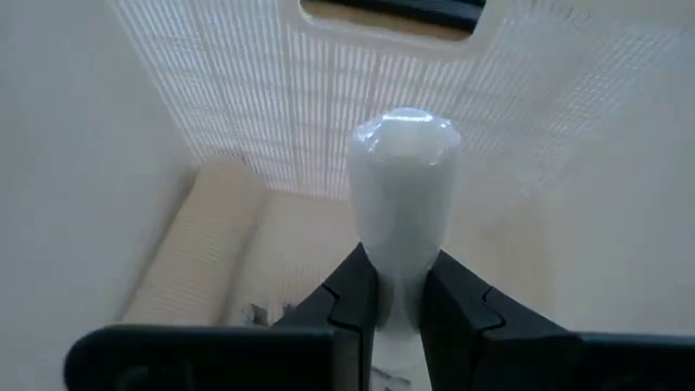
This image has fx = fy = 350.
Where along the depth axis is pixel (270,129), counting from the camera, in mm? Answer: Approximately 240 mm
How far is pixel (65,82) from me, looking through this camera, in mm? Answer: Approximately 169 mm
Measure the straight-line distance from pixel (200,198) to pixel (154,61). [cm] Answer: Approximately 9.9 cm
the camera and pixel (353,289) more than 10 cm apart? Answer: No
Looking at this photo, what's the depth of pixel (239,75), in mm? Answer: Approximately 204 mm
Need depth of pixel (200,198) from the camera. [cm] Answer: Approximately 26.0 cm
